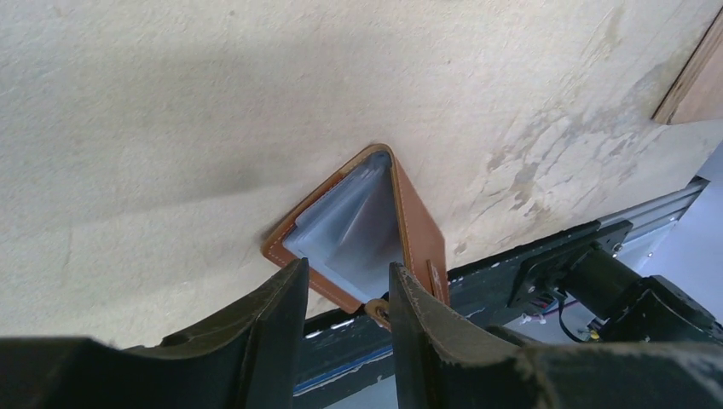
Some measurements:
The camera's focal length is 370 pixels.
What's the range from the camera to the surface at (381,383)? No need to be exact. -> 36cm
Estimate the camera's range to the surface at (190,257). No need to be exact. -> 17cm
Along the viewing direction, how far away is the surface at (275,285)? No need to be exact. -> 11cm
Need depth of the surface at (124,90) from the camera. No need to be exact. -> 12cm
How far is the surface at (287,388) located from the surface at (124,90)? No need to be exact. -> 11cm
